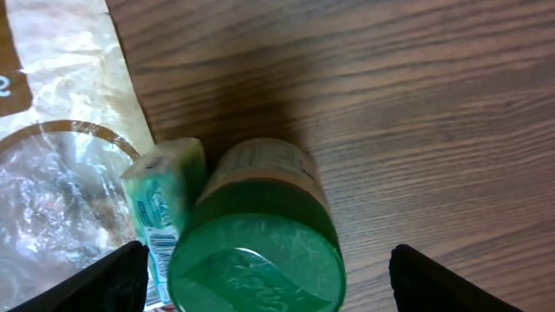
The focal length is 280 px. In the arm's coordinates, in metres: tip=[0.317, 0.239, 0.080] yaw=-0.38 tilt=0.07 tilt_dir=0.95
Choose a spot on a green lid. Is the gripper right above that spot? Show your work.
Green lid: at (256, 263)
Going straight down, the gripper lands at: (274, 258)
Gap right in the image: about -0.006 m
Gap up in the image: about 0.000 m
Image right, in the arm's axes = (cos(yaw), sin(yaw)) = (cos(-0.38), sin(-0.38)) = (0.929, -0.371)
Image up, in the arm's axes = (-sin(yaw), cos(yaw)) = (0.371, 0.929)
Move = gap right * image right + gap up * image up = -0.006 * (0.929, -0.371) + 0.000 * (0.371, 0.929) = (-0.006, 0.002) m
New position = tip + move = (0.317, 0.239) + (-0.006, 0.002) = (0.311, 0.241) m
Length of the move = sqrt((-0.006)^2 + 0.002^2) = 0.006 m
Lined up (within 0.02 m)? 0.006 < 0.02, so yes
